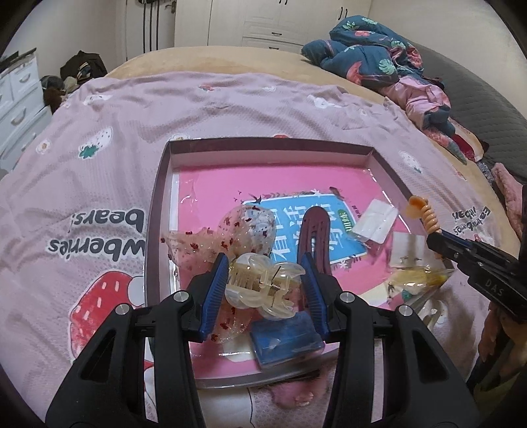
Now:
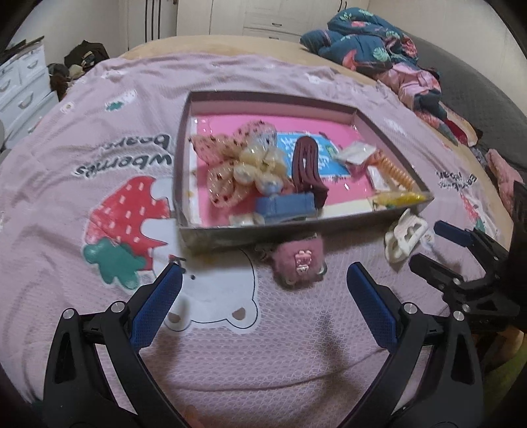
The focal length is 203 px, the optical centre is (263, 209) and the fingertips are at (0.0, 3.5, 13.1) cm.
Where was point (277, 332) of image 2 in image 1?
out of view
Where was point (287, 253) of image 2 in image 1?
[286, 395]
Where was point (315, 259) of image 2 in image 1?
[316, 397]
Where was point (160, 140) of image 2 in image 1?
[132, 218]
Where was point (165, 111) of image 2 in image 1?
[142, 164]
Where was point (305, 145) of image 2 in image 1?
[315, 221]
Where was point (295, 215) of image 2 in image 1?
[299, 350]
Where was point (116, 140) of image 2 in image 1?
[85, 210]
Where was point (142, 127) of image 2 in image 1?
[114, 193]
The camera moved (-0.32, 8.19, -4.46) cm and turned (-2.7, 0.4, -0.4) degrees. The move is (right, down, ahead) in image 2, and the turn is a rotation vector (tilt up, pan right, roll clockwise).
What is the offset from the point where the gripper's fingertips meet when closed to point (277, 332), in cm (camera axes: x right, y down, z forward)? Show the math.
Same point in image 1: out of view, so can't triangulate
Estimated depth ≈ 12.3 cm
Right of the camera ≈ 1.0 cm
Down from the camera ≈ 8.6 cm
From the fingertips = (right, down, depth) - fingertips = (1.0, 8.6, 12.3) - (0.0, 3.5, 13.1) = (1.0, 5.1, -0.8) cm
Would closing now pinch that exact spot? no
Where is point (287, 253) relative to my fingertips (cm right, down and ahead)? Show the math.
Same point in image 1: (286, 395)
Lens distortion: too large to triangulate
Estimated depth ≈ 13.6 cm
Right of the camera = (x - centre x) × depth / focal length = (287 - 263) × 13.6 / 203 = 1.6 cm
Down from the camera = (y - centre y) × depth / focal length = (253 - 209) × 13.6 / 203 = 2.9 cm
From the fingertips = (right, down, depth) - fingertips = (1.6, 2.9, 13.6) - (0.0, 3.5, 13.1) = (1.6, -0.6, 0.5) cm
Would closing now pinch that exact spot? maybe
